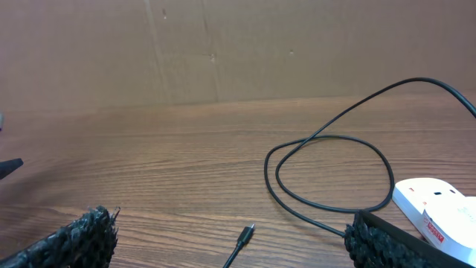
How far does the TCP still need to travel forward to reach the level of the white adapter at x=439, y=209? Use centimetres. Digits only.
11.8
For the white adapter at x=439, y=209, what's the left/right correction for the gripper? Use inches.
right 8.1
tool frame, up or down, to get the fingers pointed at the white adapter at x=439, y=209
down
